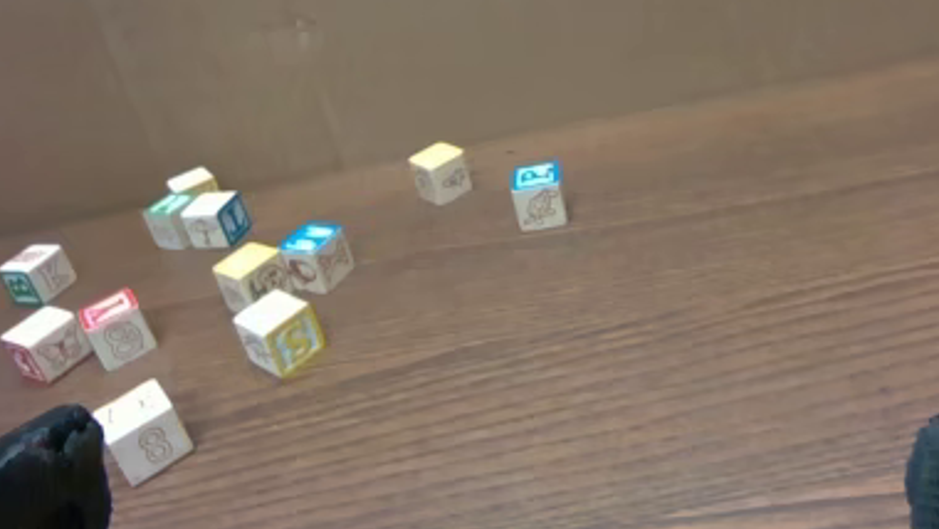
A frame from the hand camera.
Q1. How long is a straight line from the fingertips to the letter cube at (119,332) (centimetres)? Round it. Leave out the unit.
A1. 43

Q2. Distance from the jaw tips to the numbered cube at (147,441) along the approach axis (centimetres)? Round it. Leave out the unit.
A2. 20

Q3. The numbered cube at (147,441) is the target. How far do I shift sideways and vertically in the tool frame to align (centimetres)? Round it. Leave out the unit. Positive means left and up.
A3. (+17, -20)

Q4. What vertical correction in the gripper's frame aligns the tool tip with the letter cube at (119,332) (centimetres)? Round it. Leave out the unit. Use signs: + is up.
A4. -21

